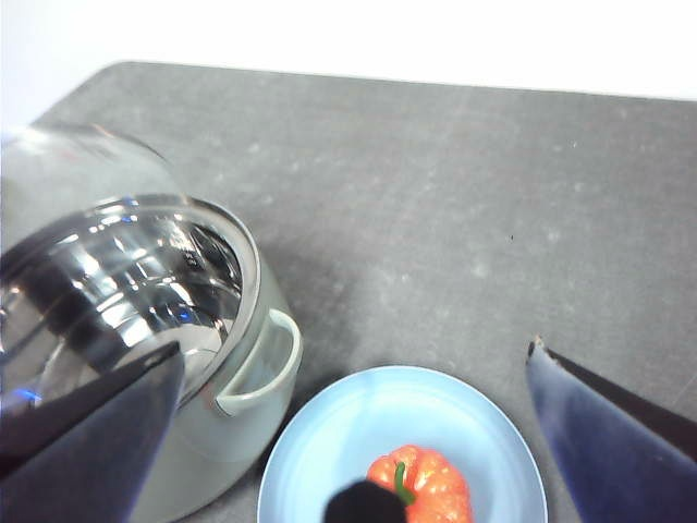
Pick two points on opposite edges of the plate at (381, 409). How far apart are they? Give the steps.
Physical span ≈ 18.4 cm
Opposite edges: (276, 444), (525, 444)
Apparent span = 525 - 276 = 249 px
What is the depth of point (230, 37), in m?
0.809
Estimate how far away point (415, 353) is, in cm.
43.9
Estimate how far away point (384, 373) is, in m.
0.404
